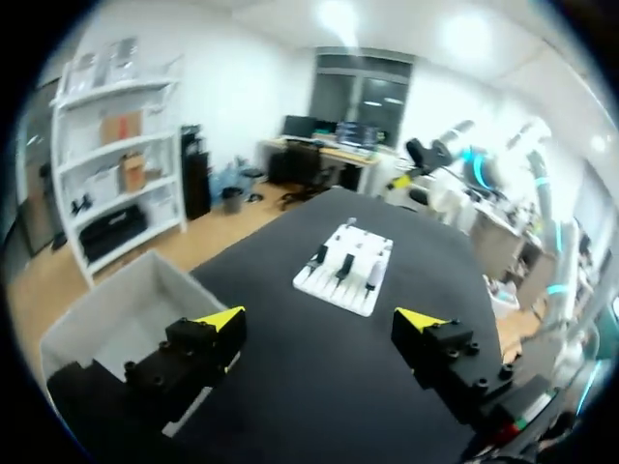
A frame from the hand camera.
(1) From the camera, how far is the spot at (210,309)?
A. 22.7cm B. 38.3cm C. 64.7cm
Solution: A. 22.7cm
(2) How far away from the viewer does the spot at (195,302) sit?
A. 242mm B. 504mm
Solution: A. 242mm
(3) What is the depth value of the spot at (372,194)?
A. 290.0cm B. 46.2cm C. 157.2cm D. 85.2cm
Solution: A. 290.0cm
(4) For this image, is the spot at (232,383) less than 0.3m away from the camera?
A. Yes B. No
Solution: A. Yes
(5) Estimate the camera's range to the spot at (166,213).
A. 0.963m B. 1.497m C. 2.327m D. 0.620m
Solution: B. 1.497m
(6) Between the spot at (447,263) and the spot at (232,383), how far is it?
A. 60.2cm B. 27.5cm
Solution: A. 60.2cm
